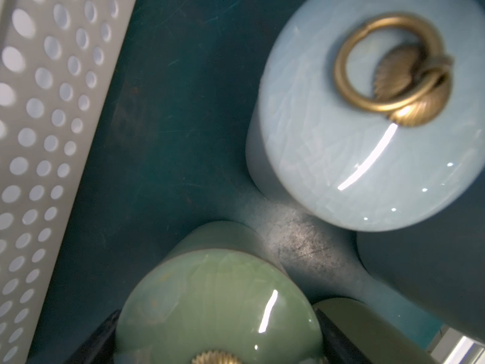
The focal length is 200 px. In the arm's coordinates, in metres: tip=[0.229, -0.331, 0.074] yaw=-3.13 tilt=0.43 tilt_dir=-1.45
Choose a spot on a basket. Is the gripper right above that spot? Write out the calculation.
Basket: at (29, 151)
Spot straight below the gripper: (226, 262)
Gap right in the picture ≈ -0.092 m
Gap up in the picture ≈ 0.071 m
Picture right, in the arm's axes = (cos(yaw), sin(yaw)) = (cos(-3.13), sin(-3.13)) = (-1.000, -0.012)
Picture up, in the arm's axes = (-sin(yaw), cos(yaw)) = (0.012, -1.000)
Move = gap right * picture right + gap up * picture up = -0.092 * (-1.000, -0.012) + 0.071 * (0.012, -1.000) = (0.093, -0.070) m
Goal = tip + move = (0.229, -0.331) + (0.093, -0.070) = (0.322, -0.401) m
Length of the move = sqrt(0.093^2 + (-0.070)^2) = 0.116 m
Lined up (within 0.02 m)? 0.116 >= 0.02, so no
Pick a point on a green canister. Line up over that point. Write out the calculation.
Green canister: at (211, 299)
Spot straight below the gripper: (226, 262)
Gap right in the picture ≈ -0.002 m
Gap up in the picture ≈ 0.020 m, after correcting for the viewing angle (in raw pixels, the point is below the landing spot)
Picture right, in the arm's axes = (cos(yaw), sin(yaw)) = (cos(-3.13), sin(-3.13)) = (-1.000, -0.012)
Picture up, in the arm's axes = (-sin(yaw), cos(yaw)) = (0.012, -1.000)
Move = gap right * picture right + gap up * picture up = -0.002 * (-1.000, -0.012) + 0.020 * (0.012, -1.000) = (0.002, -0.020) m
Goal = tip + move = (0.229, -0.331) + (0.002, -0.020) = (0.231, -0.351) m
Length of the move = sqrt(0.002^2 + (-0.020)^2) = 0.02010 m
Lined up before moving (within 0.02 m)? 0.02010 >= 0.02, so no
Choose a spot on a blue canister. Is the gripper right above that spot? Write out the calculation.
Blue canister: at (375, 126)
Spot straight below the gripper: (226, 262)
Gap right in the picture ≈ 0.047 m
Gap up in the picture ≈ 0.070 m
Picture right, in the arm's axes = (cos(yaw), sin(yaw)) = (cos(-3.13), sin(-3.13)) = (-1.000, -0.012)
Picture up, in the arm's axes = (-sin(yaw), cos(yaw)) = (0.012, -1.000)
Move = gap right * picture right + gap up * picture up = 0.047 * (-1.000, -0.012) + 0.070 * (0.012, -1.000) = (-0.046, -0.071) m
Goal = tip + move = (0.229, -0.331) + (-0.046, -0.071) = (0.183, -0.402) m
Length of the move = sqrt((-0.046)^2 + (-0.071)^2) = 0.085 m
Lined up (within 0.02 m)? 0.085 >= 0.02, so no
